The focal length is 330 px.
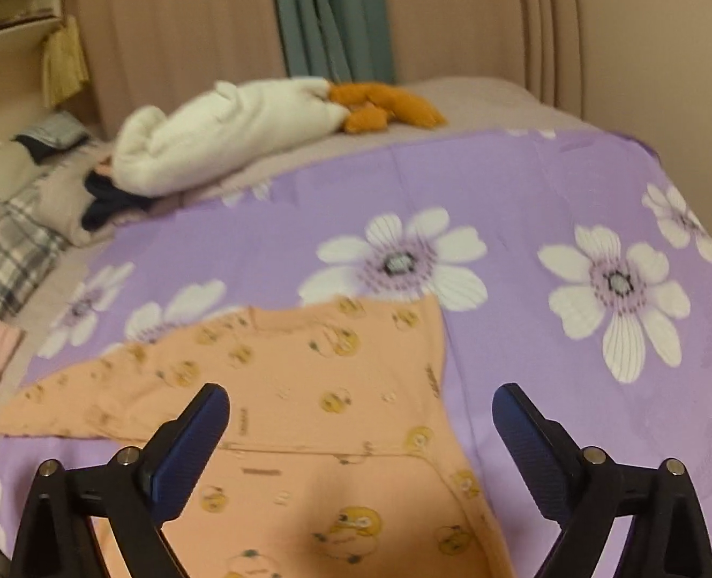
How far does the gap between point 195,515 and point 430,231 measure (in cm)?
43.7

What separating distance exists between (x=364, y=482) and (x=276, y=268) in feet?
1.027

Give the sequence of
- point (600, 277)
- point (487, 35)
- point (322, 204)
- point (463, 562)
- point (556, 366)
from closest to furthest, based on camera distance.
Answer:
point (463, 562) < point (556, 366) < point (600, 277) < point (322, 204) < point (487, 35)

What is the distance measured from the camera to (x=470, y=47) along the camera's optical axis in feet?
3.288

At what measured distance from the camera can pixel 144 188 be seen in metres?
0.579

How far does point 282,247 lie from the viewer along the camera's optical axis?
0.486 m

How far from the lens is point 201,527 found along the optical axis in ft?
0.617

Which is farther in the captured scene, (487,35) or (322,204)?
(487,35)

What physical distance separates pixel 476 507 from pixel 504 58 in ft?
4.842

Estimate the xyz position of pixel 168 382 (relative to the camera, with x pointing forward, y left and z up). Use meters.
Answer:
(0.313, 0.208, -0.102)

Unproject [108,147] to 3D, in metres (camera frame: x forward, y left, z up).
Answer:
(0.865, 0.895, 0.512)

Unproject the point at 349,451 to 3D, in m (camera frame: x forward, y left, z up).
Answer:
(0.235, 0.006, -0.126)

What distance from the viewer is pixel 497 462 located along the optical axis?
0.209m

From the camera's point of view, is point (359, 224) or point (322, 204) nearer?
point (359, 224)

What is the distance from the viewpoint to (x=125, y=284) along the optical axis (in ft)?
1.634

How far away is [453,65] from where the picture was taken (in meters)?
1.057

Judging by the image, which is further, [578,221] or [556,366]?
[578,221]

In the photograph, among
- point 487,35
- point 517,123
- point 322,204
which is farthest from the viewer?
point 487,35

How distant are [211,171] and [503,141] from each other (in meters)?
0.571

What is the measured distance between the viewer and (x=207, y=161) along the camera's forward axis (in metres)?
0.577

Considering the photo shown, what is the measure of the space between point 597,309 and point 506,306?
11.1 cm

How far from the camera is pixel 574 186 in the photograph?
18.33 inches

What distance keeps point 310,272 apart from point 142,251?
417 mm
